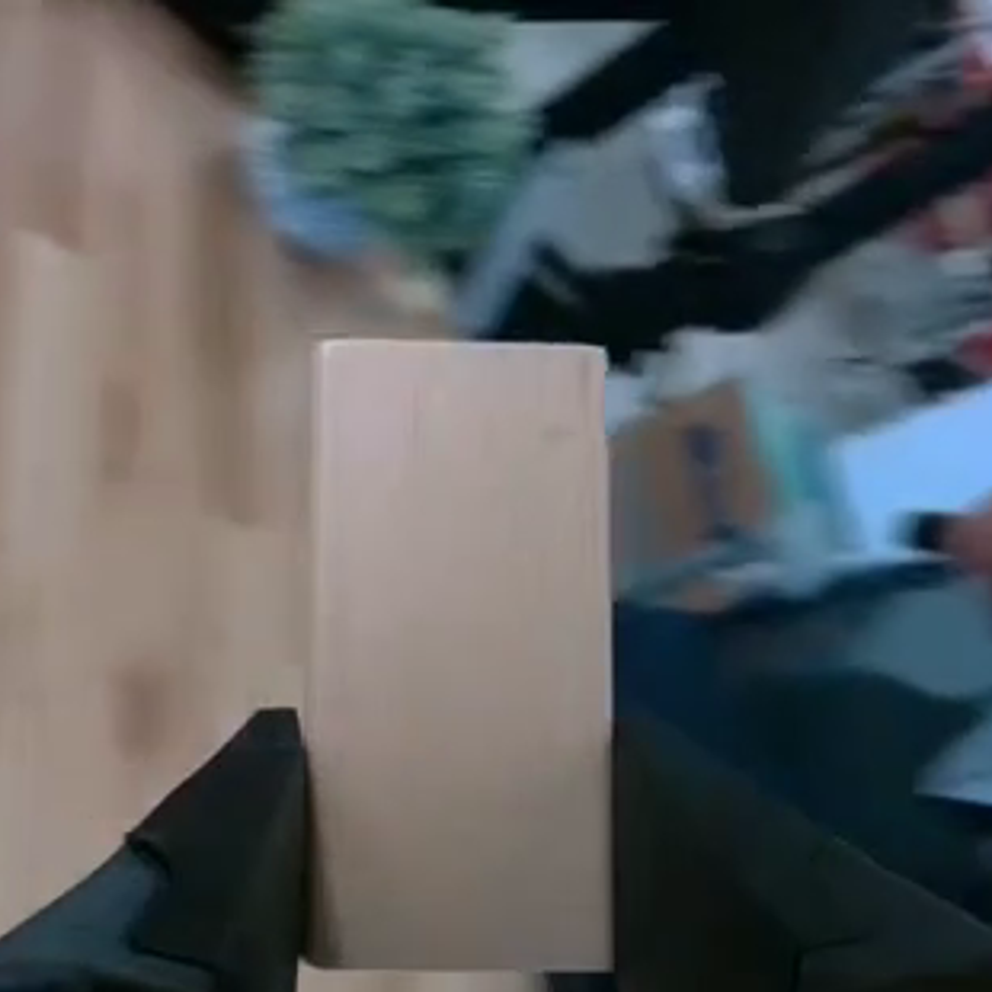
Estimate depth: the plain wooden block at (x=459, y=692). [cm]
10.2
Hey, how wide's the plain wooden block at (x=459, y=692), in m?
0.029
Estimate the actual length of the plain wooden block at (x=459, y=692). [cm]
6.2
